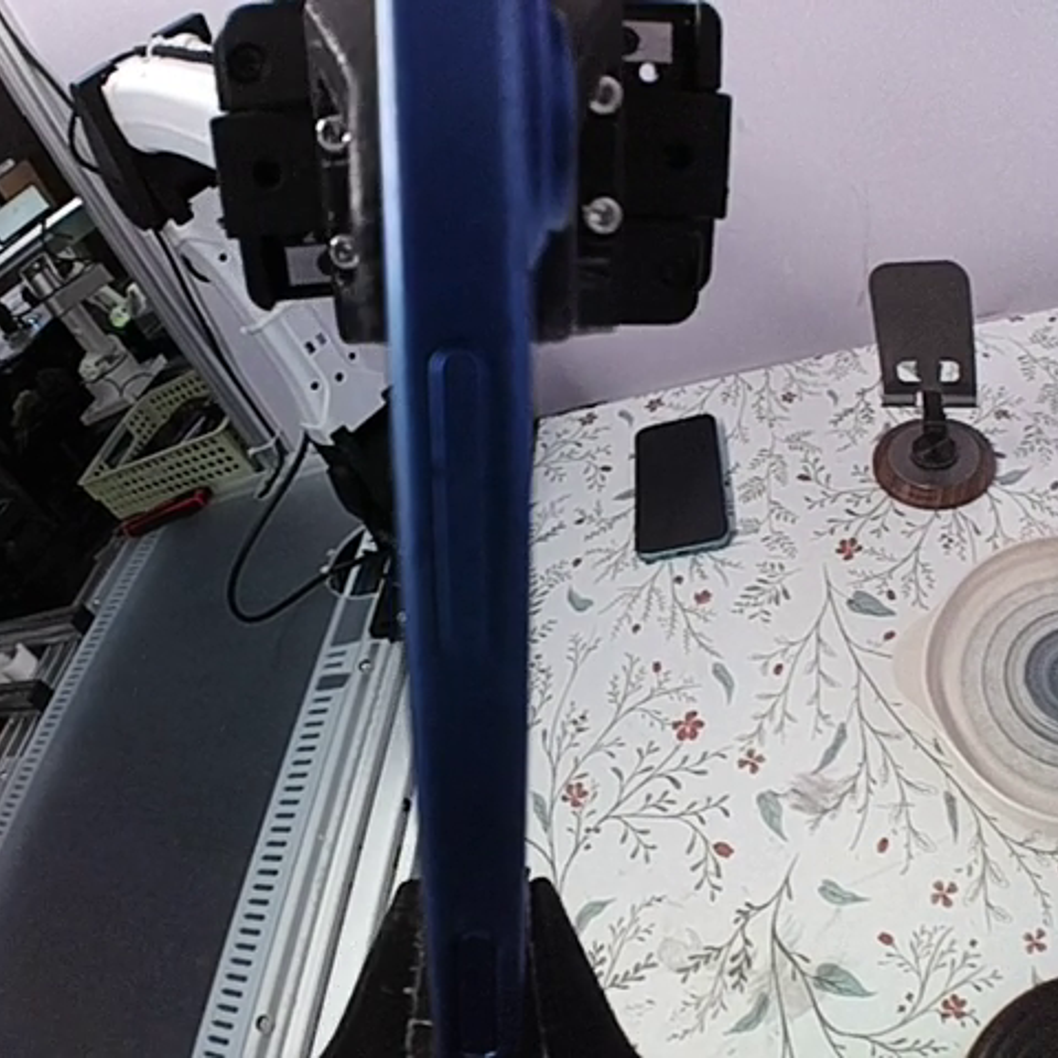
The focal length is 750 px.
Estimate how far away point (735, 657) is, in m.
0.44
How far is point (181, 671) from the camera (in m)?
0.67
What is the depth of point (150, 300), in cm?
73.3
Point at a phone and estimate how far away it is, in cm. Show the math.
Location: (679, 468)
Edges: (636, 492), (726, 482)
Size in the image = √((726 − 636)² + (492 − 482)²) = 91 px
True size ≈ 7.0 cm
Depth = focal length × true size / size in the image = 750 × 7.0 / 91 = 57.7 cm
